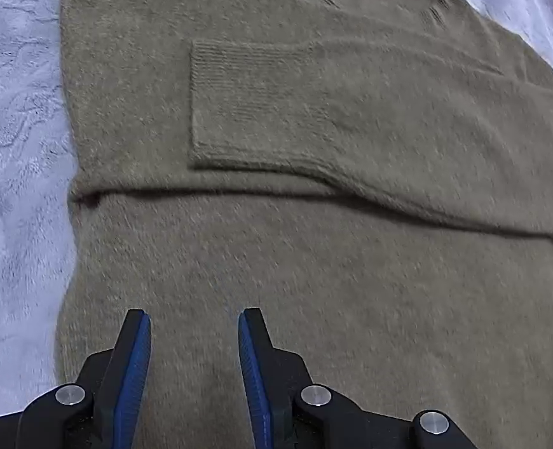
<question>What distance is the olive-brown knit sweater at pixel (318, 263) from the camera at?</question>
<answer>~0.205 metres</answer>
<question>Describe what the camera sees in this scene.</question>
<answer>An olive-brown knit garment lies on a pale lavender, textured fabric, with one sleeve folded across it. The two black gripper fingers, with blue inner faces, are open over the lower part of the garment.</answer>
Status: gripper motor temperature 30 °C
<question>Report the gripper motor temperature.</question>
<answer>The gripper motor temperature is 30 °C.</answer>
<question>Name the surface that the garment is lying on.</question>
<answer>Pale lavender textured fabric</answer>
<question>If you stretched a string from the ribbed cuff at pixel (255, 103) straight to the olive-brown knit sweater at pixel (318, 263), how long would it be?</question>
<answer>~0.093 metres</answer>
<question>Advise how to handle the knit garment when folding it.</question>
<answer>Pinch the fabric gently at an edge and move it slowly so the knit doesn't stretch or bunch up.</answer>
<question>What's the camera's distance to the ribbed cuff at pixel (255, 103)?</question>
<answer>~0.209 metres</answer>
